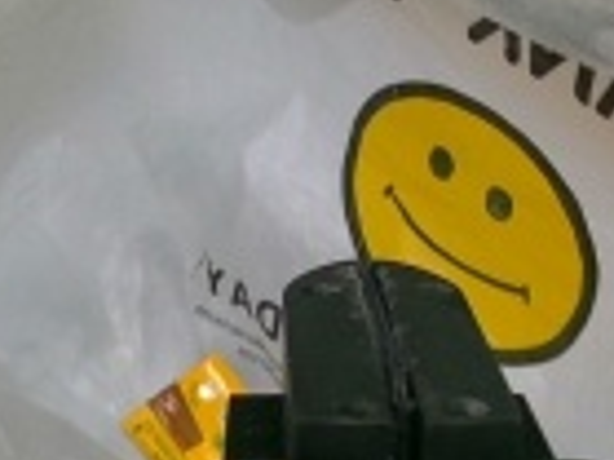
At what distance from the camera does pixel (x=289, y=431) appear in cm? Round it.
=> 8 cm
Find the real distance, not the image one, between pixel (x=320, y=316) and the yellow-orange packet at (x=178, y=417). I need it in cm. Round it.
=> 21 cm
